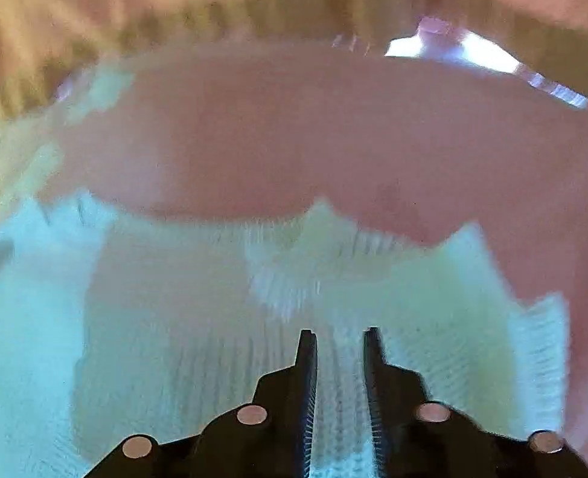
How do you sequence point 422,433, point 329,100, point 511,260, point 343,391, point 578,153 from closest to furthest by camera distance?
point 422,433 < point 343,391 < point 511,260 < point 578,153 < point 329,100

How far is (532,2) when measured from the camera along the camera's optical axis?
220mm

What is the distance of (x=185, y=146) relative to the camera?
12.62 inches

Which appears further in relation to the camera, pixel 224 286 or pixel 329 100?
pixel 329 100

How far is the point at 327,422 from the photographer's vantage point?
0.507 feet

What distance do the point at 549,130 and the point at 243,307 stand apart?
0.281m

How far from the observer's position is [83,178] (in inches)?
13.27

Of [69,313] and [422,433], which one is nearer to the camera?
[422,433]

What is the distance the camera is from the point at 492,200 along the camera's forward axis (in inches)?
9.05

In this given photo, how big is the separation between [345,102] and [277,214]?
12.8 cm

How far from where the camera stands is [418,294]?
182mm

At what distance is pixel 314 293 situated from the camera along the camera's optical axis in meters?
0.204

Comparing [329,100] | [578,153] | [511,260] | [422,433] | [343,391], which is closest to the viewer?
[422,433]

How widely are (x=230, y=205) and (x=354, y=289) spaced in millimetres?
121

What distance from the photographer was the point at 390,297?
0.606ft

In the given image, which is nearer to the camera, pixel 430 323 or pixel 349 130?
pixel 430 323

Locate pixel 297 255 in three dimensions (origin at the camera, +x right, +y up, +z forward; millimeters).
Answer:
(2, -10, 226)

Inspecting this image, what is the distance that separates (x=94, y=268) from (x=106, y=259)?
1.2 centimetres

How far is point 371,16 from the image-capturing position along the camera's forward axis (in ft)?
1.051

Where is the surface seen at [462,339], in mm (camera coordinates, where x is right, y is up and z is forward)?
(79, -48, 160)

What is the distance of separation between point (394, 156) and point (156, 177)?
7.85 inches

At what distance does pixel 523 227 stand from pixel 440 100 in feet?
0.463

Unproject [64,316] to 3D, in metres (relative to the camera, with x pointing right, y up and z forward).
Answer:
(-0.166, -0.053, 0.226)
